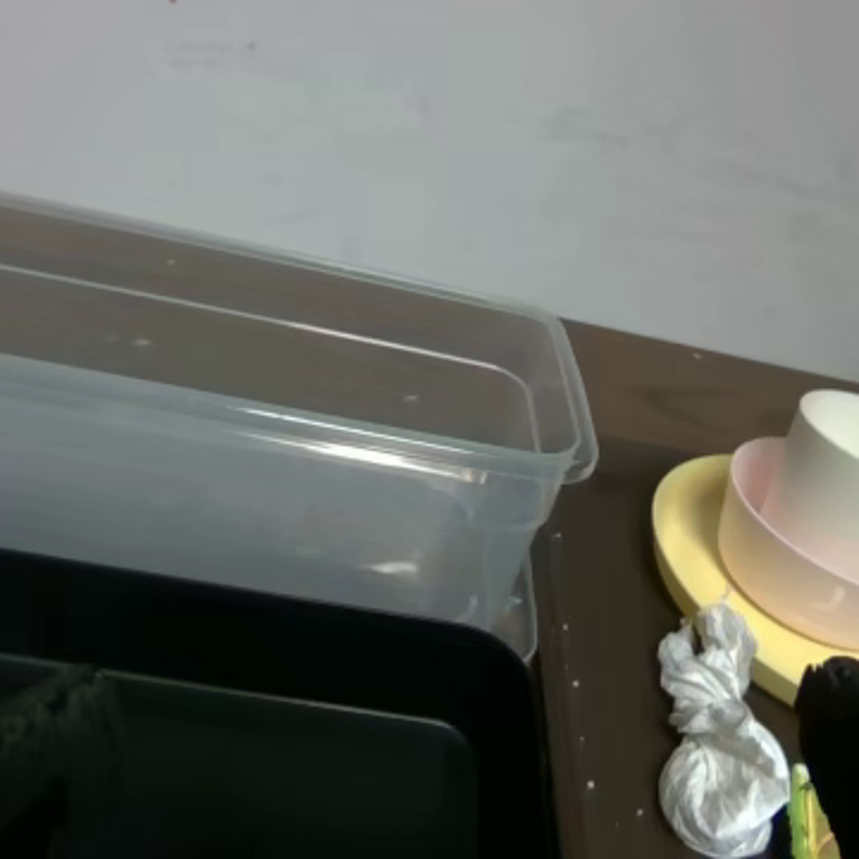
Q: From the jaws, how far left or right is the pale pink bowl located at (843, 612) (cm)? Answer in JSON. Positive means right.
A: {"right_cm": 16.8}
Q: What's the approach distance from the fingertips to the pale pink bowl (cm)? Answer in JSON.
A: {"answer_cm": 19.6}
